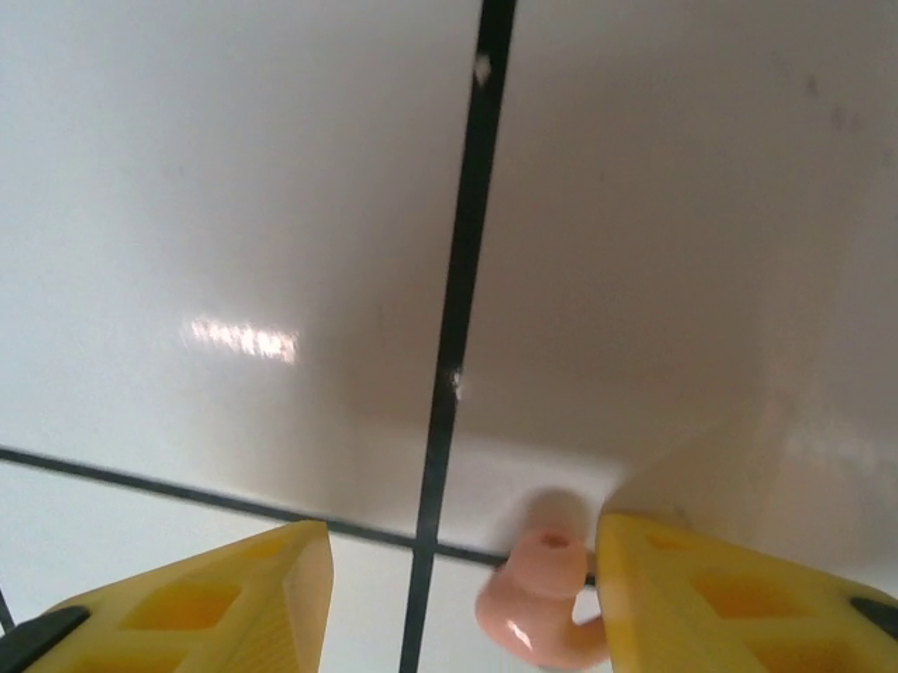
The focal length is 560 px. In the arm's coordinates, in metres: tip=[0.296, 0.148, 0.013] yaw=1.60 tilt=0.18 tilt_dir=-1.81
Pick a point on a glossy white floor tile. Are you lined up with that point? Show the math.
Glossy white floor tile: at (229, 174)
Spot straight below the gripper: (464, 531)
Gap right in the image ≈ -0.031 m
Gap up in the image ≈ 0.061 m
Image right, in the arm's axes = (cos(yaw), sin(yaw)) = (cos(1.60), sin(1.60)) = (-0.029, 1.000)
Image up, in the arm's axes = (-sin(yaw), cos(yaw)) = (-1.000, -0.029)
Move = gap right × image right + gap up × image up = -0.031 × (-0.029, 1.000) + 0.061 × (-1.000, -0.029) = (-0.060, -0.033) m
New position = tip + move = (0.296, 0.148) + (-0.060, -0.033) = (0.236, 0.115) m
Length of the move = √((-0.060)² + (-0.033)²) = 0.068 m
Lined up (within 0.02 m)? 0.068 ≥ 0.02, so no
